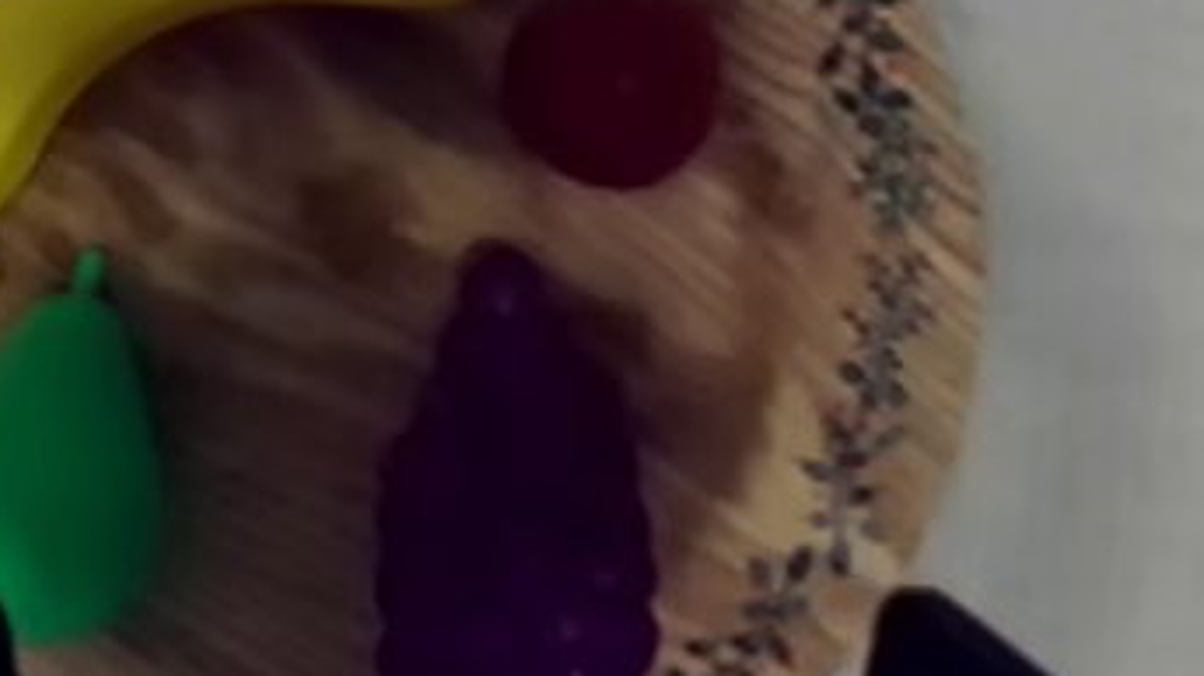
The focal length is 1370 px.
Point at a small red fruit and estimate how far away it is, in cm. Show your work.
Location: (614, 61)
Endpoints: (552, 3), (713, 114)
Apparent size = √((713 - 552)² + (114 - 3)²) = 196 px
Actual size ≈ 4.1 cm
Depth = focal length × actual size / apparent size = 1370 × 4.1 / 196 = 28.7 cm
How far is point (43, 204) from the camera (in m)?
0.32
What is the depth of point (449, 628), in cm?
27.6
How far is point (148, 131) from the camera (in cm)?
32.0
